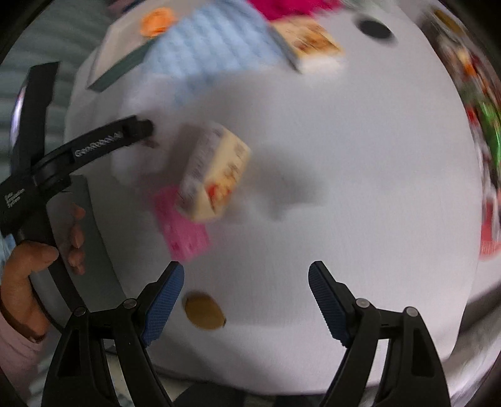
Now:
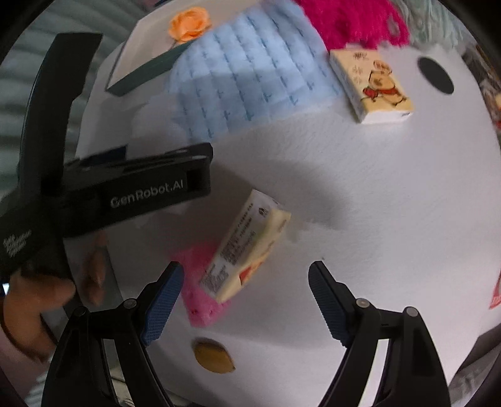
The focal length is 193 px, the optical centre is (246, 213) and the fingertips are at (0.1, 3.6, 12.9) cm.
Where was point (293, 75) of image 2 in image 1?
[241, 47]
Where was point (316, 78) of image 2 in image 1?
[262, 47]
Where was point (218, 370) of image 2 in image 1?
[209, 326]
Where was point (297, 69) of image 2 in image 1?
[245, 43]
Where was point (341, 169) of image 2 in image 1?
[289, 113]
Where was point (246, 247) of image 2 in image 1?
[209, 164]
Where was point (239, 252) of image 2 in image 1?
[203, 169]
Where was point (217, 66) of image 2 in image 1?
[180, 50]
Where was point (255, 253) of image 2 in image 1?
[217, 169]
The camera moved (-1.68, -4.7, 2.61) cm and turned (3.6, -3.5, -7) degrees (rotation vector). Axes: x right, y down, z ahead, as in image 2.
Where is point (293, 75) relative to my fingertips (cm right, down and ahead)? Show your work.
Match in image 1: (241, 47)
Lens distortion: too large to triangulate
Depth: about 14.7 cm
Right of the camera: about 4.5 cm
Down from the camera: about -13.2 cm
From the fingertips = (right, down, depth) - fingertips = (4.5, -13.2, 14.7) - (0.1, 3.6, 12.9) = (4.4, -16.8, 1.8) cm
Between the fingers? no
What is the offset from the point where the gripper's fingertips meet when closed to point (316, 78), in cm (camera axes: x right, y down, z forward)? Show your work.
Match in image 1: (262, 47)
Lens distortion: too large to triangulate
Depth: about 14.2 cm
Right of the camera: about 6.7 cm
Down from the camera: about -12.9 cm
From the fingertips = (right, down, depth) - fingertips = (6.7, -12.9, 14.2) - (0.1, 3.6, 12.9) = (6.6, -16.5, 1.3) cm
Between the fingers? no
